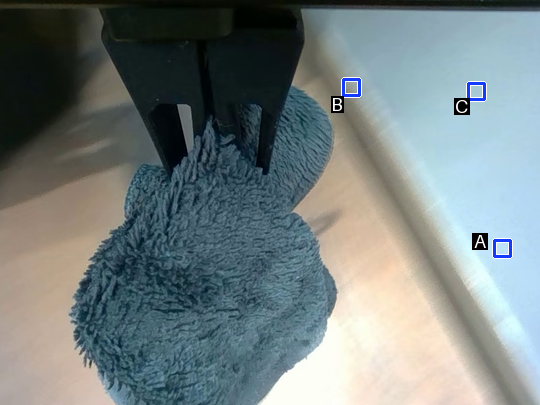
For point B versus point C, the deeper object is point B.
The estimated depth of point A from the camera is 38.5 cm.
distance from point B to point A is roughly 28.7 cm
